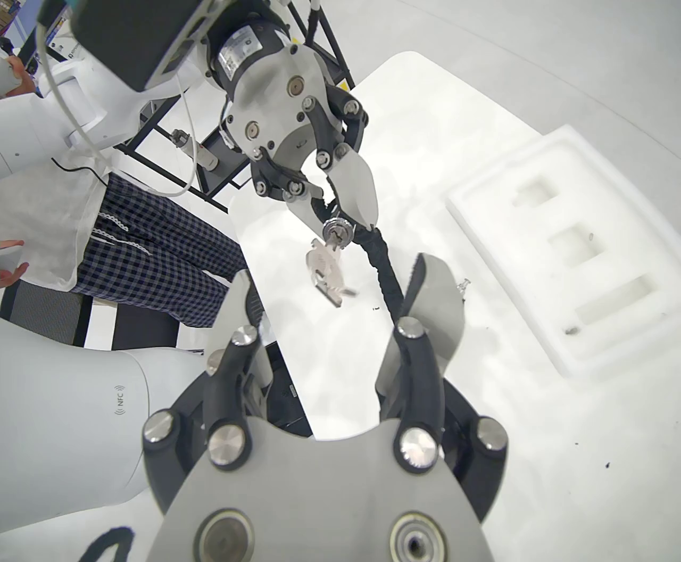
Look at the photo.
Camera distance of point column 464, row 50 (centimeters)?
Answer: 118.0
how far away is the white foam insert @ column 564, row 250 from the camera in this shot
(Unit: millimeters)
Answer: 327
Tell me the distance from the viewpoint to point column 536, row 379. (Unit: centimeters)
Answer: 32.9
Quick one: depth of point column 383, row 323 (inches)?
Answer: 17.4
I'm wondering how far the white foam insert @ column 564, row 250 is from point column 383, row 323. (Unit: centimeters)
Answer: 28.3
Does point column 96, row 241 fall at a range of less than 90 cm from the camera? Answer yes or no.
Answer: yes
